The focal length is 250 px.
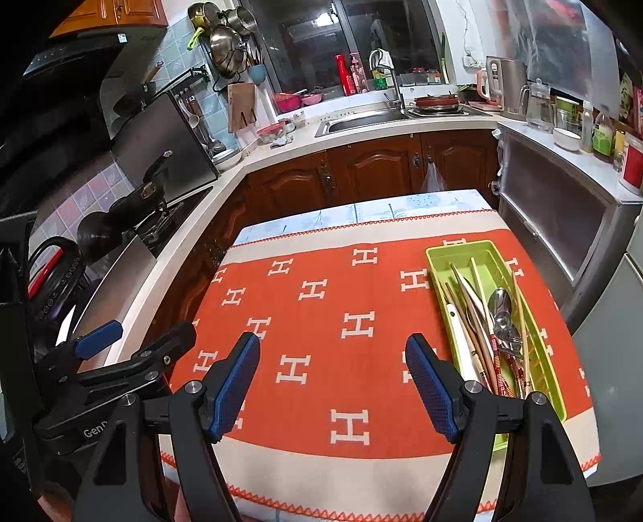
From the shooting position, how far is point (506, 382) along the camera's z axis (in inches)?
8.69

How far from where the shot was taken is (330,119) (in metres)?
1.210

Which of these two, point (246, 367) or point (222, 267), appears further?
point (222, 267)

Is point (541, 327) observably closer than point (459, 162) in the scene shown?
Yes

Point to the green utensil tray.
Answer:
[541, 361]

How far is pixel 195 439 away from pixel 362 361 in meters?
0.287

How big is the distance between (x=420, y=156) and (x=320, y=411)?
3.111 ft

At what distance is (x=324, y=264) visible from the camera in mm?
476

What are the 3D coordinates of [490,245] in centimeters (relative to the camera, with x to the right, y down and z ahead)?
(25.9, -4.9, 34.4)

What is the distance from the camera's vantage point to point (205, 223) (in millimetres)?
642

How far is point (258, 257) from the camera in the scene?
558mm

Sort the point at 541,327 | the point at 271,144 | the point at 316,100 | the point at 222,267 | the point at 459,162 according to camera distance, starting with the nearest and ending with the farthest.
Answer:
1. the point at 541,327
2. the point at 222,267
3. the point at 459,162
4. the point at 271,144
5. the point at 316,100

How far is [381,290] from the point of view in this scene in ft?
1.295

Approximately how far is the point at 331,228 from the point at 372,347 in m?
0.317

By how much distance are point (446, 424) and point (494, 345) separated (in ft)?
0.812

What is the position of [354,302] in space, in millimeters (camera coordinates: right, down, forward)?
(36, 43, 392)

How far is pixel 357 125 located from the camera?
36.51 inches

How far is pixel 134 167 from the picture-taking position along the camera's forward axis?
2.484 ft
